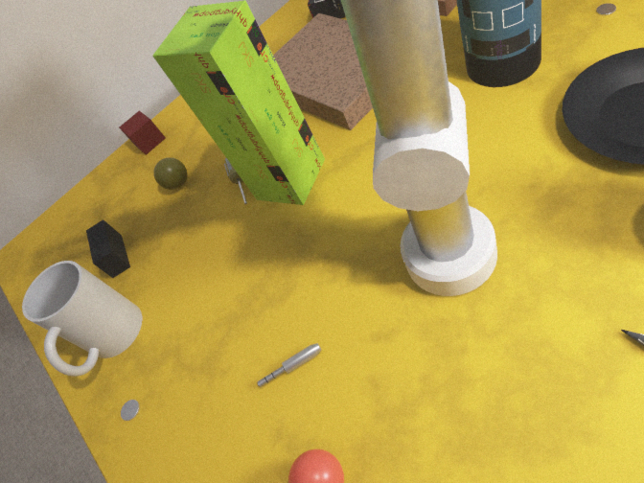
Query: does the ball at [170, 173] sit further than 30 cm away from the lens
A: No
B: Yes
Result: B
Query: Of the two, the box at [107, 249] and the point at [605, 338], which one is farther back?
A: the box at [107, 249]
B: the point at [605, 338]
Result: A
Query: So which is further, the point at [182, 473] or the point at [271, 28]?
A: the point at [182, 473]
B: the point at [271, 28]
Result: B
